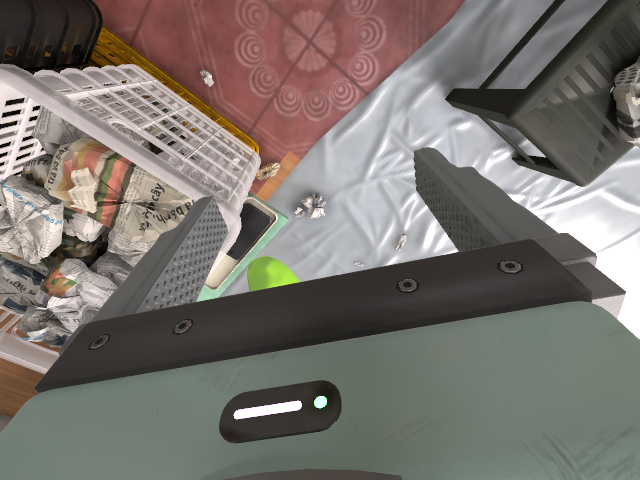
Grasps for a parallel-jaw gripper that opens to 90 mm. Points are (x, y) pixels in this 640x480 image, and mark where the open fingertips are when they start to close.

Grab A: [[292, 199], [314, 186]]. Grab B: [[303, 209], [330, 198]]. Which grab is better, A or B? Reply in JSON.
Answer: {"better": "B", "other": "slips"}

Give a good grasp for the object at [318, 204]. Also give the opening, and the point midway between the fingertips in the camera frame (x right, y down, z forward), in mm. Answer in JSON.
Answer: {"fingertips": [[299, 195], [327, 209]], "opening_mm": 87, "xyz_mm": [-16, -102, 893]}

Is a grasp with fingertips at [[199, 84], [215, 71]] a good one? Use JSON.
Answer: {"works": true}

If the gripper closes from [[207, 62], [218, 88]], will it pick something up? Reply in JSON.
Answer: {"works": false, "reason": "slips"}

